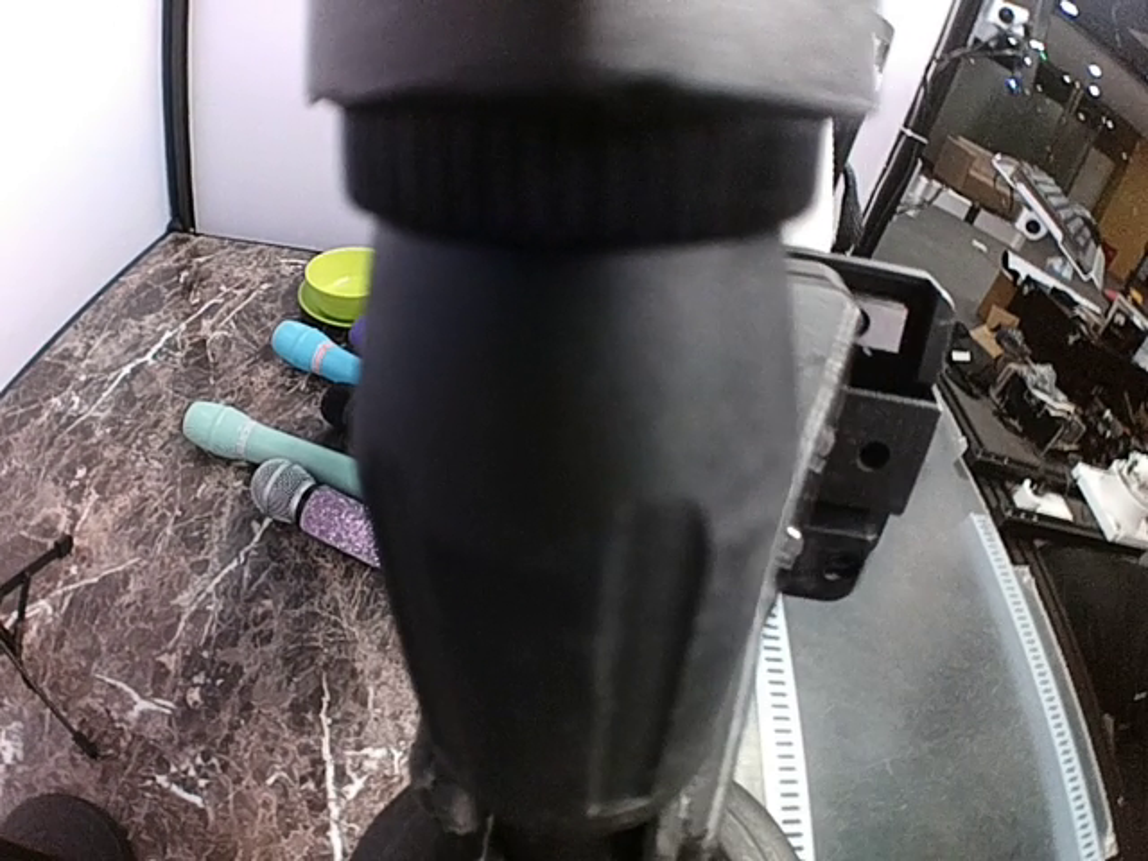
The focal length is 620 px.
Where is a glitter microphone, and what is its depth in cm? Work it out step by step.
Pixel: (284, 492)
Endpoints: (310, 533), (332, 487)
Span in pixels = √((332 − 310)² + (533 − 487)²) = 51 px
Physical span ≈ 4.0 cm
Depth = focal length × physical span ÷ span in pixels = 620 × 4.0 ÷ 51 = 48.6 cm
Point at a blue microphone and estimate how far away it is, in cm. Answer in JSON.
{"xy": [300, 345], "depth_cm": 59.1}
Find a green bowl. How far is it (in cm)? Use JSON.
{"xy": [336, 286], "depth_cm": 68.1}
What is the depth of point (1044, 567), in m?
0.634
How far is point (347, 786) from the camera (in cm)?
34.0
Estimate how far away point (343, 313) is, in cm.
64.1
